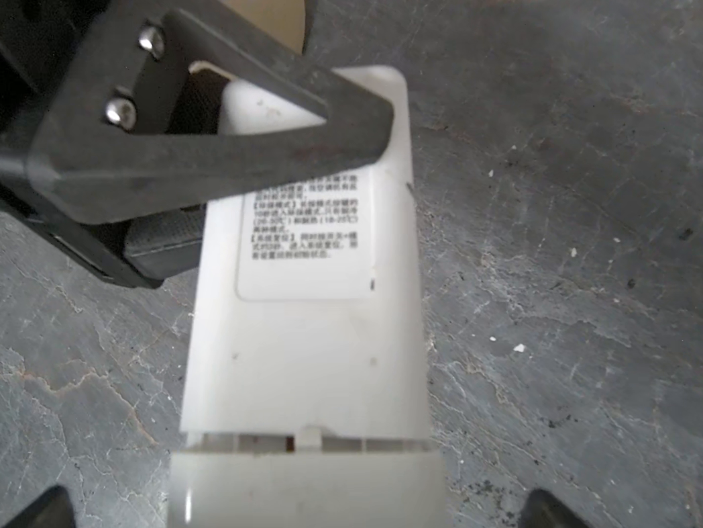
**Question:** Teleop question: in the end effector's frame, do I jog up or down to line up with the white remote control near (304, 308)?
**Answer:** up

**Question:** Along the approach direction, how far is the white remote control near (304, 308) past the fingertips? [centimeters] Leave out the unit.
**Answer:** 2.2

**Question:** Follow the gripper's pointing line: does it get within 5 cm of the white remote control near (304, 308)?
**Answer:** yep

